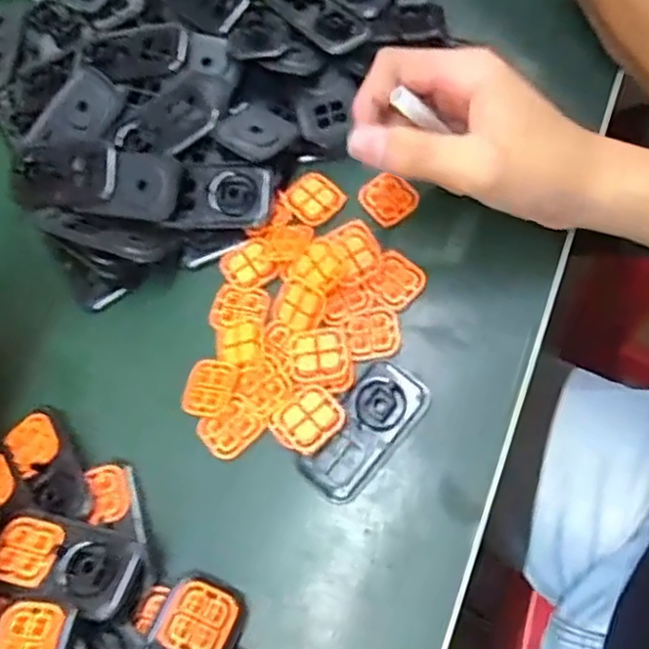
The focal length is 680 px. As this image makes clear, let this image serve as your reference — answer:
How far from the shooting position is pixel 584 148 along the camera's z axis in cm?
33.7

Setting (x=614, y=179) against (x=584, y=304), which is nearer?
(x=614, y=179)

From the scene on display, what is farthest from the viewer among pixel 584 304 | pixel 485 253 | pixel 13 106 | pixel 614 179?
pixel 584 304

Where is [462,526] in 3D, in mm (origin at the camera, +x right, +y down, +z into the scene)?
(69, 101, 339)

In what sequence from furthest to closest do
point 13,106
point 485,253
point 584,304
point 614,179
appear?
point 584,304 > point 13,106 > point 485,253 > point 614,179

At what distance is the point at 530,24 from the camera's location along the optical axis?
1.514 ft

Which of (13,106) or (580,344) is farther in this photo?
(580,344)

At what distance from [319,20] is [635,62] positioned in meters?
0.199

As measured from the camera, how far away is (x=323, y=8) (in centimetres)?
44.6

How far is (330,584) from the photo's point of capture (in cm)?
33.9

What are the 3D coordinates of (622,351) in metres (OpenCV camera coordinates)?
(0.449, 0.041, 1.012)

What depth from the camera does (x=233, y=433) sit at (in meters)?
0.370

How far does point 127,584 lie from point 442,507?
0.157 m

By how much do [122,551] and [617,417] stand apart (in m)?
0.346

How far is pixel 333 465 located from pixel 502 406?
0.095 metres

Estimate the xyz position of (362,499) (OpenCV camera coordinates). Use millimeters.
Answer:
(19, 90, 351)

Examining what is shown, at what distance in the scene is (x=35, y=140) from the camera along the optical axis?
1.426 feet

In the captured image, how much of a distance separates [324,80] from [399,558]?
29.0cm

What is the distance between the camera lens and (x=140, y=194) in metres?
0.412

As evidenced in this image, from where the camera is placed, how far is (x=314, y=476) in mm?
356

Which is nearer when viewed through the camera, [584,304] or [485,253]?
[485,253]

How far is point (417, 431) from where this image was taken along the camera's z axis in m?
0.357

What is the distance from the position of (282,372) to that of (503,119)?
0.570ft
